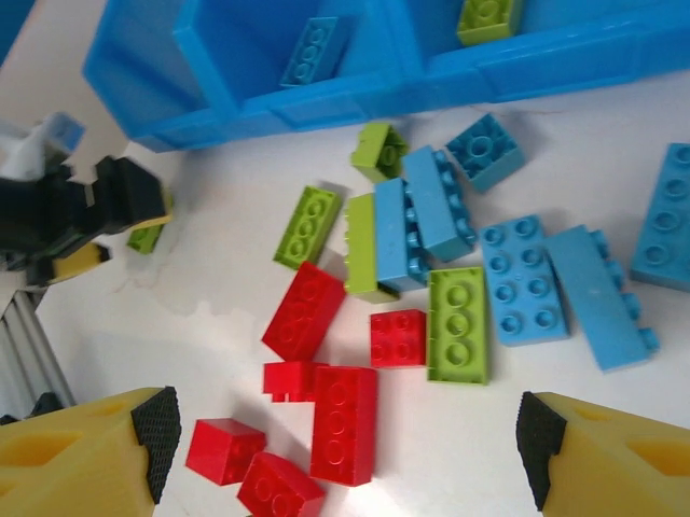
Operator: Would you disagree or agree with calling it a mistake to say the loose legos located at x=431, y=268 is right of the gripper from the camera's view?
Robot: Disagree.
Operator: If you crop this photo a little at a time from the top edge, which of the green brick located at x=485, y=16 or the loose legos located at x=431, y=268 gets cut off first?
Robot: The green brick.
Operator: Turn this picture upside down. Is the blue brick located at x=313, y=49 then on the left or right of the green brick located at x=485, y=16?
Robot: Right.
